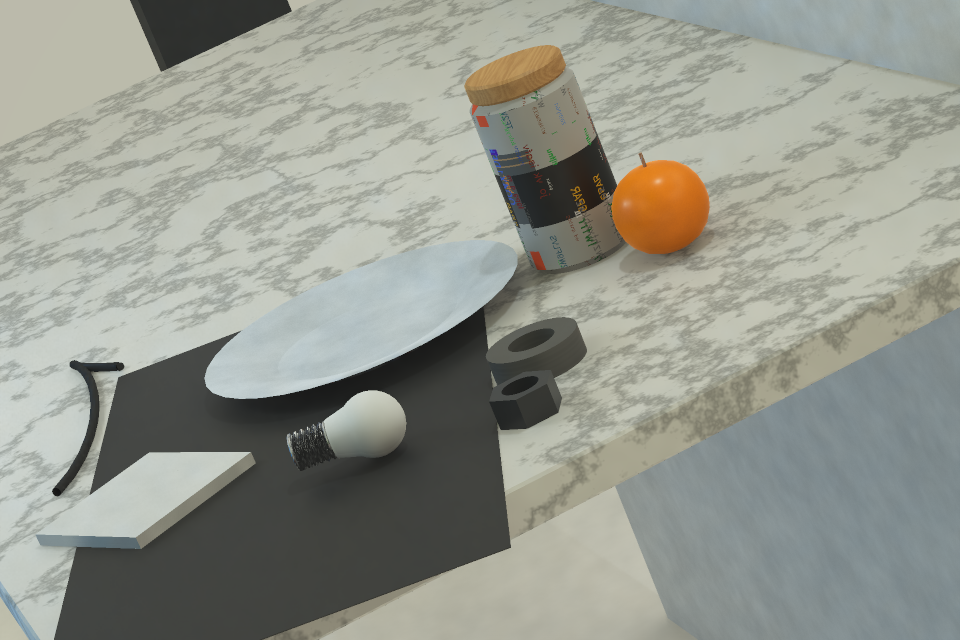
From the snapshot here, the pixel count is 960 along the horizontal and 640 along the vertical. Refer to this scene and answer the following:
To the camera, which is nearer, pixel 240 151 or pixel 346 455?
pixel 346 455

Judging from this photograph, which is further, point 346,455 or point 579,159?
point 579,159

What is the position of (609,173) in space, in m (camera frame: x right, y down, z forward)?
(0.090, -0.102, 2.061)

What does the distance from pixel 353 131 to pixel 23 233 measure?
1.142ft

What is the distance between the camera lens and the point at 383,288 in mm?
2162

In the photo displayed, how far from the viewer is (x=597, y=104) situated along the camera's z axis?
2.440m

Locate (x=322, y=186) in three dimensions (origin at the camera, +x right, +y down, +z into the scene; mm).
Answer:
(-135, -114, 2529)

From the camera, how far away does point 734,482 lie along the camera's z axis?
3.074 metres

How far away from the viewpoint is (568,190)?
6.680ft

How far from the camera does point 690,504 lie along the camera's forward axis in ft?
10.711

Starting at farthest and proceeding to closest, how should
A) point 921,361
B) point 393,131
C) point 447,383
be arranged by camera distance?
point 393,131 → point 921,361 → point 447,383

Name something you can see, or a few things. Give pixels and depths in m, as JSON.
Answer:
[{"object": "plate", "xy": [361, 319], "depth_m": 2.126}, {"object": "tile", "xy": [145, 499], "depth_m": 1.928}]

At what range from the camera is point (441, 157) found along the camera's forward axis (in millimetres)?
2470

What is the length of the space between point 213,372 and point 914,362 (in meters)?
0.653

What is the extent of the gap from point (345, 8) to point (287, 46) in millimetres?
101

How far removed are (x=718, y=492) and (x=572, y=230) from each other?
1.143 meters

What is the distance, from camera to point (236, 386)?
2058 millimetres

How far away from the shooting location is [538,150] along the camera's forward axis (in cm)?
202.6
